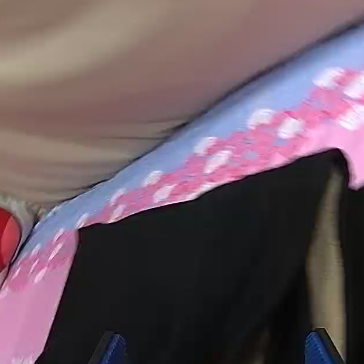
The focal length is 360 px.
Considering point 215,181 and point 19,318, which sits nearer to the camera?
point 215,181

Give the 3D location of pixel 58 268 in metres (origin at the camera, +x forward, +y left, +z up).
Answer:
(0.571, 0.210, -0.139)

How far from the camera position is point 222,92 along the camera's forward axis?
20.35 inches

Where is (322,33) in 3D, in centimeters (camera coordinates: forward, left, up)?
(41.7, -17.4, 20.0)

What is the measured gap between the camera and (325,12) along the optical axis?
0.383m

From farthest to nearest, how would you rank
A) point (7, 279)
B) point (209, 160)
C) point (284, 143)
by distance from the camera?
point (7, 279), point (209, 160), point (284, 143)

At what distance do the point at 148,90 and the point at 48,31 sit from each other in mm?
161

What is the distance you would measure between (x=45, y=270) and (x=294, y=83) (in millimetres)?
512

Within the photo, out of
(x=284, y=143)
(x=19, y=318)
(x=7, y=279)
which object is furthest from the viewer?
(x=7, y=279)

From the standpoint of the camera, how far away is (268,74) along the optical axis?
0.487 meters

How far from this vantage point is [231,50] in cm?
43.3

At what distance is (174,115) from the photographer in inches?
21.90

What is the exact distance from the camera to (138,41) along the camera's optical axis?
41.6 centimetres

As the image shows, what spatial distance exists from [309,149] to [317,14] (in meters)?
0.192

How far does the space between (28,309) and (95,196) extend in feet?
0.832

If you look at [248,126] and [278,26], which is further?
[248,126]

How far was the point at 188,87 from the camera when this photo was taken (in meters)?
0.492

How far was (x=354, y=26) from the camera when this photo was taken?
1.362 feet

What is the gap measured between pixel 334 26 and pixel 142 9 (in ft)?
0.776

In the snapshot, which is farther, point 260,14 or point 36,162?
point 36,162

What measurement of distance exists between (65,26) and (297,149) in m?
0.315

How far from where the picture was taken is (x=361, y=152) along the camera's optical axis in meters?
0.271

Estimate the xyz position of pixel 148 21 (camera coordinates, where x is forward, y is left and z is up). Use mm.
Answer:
(395, 41, 190)
